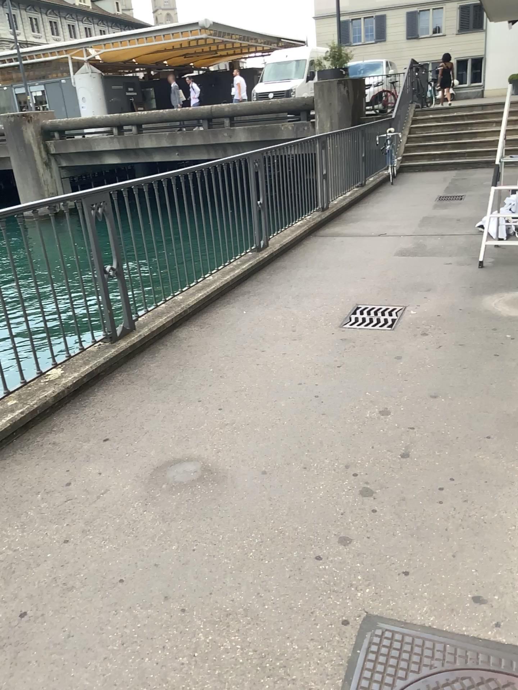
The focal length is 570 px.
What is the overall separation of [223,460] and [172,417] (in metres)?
0.55

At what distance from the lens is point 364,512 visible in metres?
2.28

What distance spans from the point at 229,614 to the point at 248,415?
4.36ft

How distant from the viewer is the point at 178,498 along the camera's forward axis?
246 cm

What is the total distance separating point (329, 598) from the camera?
189cm

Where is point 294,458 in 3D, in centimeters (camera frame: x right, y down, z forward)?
(17, 56, 268)

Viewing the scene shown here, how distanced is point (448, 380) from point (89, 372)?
2.23 m

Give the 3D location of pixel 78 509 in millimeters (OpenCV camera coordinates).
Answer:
(-765, 734, 2449)

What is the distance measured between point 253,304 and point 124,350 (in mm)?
1275

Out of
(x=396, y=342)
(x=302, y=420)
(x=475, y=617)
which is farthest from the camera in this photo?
(x=396, y=342)

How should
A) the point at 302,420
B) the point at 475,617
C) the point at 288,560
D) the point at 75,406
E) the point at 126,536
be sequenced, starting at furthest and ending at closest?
1. the point at 75,406
2. the point at 302,420
3. the point at 126,536
4. the point at 288,560
5. the point at 475,617

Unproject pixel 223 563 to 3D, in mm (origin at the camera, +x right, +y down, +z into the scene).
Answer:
(-123, 821, 2086)

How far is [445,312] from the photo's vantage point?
14.1ft

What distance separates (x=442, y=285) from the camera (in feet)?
16.1

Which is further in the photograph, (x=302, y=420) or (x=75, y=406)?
(x=75, y=406)

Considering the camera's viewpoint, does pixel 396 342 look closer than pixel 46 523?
No

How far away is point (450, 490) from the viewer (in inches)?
92.5

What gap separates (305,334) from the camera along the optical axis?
417 cm

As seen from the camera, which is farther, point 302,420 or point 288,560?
point 302,420

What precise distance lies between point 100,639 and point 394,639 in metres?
0.92

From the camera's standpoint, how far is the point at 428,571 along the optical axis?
196cm

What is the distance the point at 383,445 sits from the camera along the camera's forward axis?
2.72 m

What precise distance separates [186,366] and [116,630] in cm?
208
